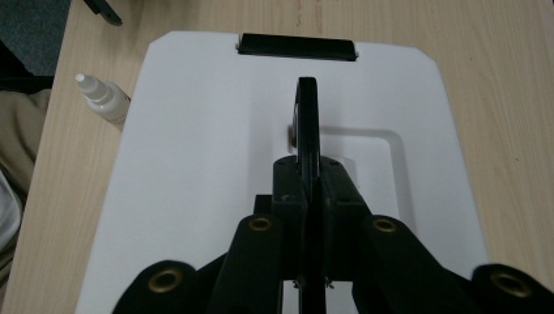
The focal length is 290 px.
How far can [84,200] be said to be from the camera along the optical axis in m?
0.276

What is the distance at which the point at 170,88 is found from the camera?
162 mm

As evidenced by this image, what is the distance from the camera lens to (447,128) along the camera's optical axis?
168 millimetres

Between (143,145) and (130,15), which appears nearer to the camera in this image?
(143,145)

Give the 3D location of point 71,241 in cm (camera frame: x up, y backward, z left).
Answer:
(-8.1, -26.8, 19.6)

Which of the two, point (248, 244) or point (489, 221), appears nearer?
point (248, 244)

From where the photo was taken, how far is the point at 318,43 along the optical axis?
170 mm

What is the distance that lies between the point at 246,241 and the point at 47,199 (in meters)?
0.302

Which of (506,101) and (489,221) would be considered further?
(506,101)

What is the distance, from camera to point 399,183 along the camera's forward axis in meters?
0.162

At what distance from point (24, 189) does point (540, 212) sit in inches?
24.12

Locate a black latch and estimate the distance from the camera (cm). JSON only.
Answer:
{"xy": [298, 45], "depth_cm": 16.8}

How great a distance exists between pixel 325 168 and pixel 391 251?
4.2 centimetres

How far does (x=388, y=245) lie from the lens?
0.062 m

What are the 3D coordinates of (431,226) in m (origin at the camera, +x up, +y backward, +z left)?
(-0.038, -0.152, -0.084)

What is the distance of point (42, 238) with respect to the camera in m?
0.267

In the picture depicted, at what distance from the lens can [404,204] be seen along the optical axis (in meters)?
0.158

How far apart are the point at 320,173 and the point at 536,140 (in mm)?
367
